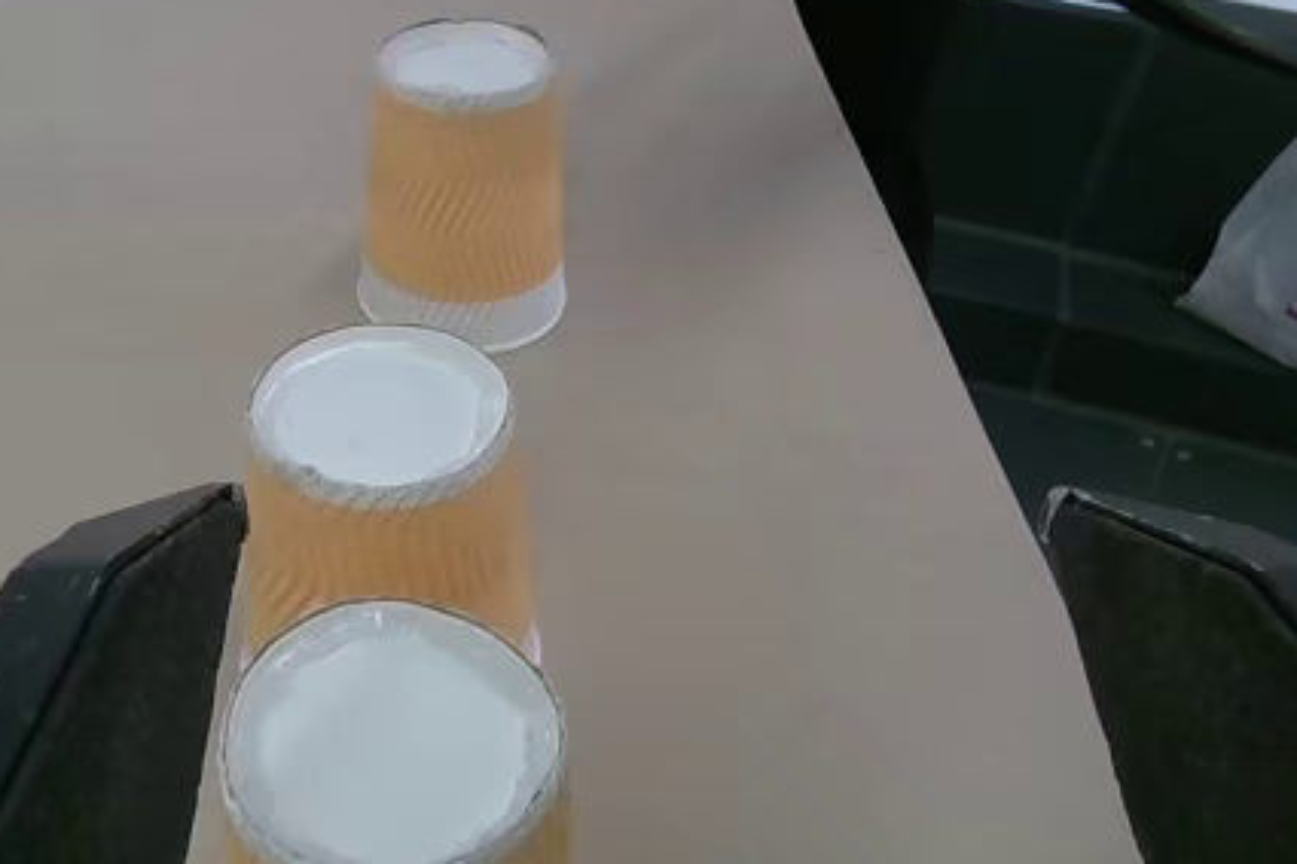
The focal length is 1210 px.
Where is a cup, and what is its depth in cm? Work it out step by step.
Location: (465, 181)
Endpoints: (370, 186), (563, 186)
Apparent span = 563 - 370 = 193 px
Real span ≈ 5.8 cm
Distance from the camera = focal length × real span / apparent span = 1210 × 5.8 / 193 = 36.4 cm
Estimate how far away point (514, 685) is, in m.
0.183
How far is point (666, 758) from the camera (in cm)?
27.5
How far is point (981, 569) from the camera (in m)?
0.324
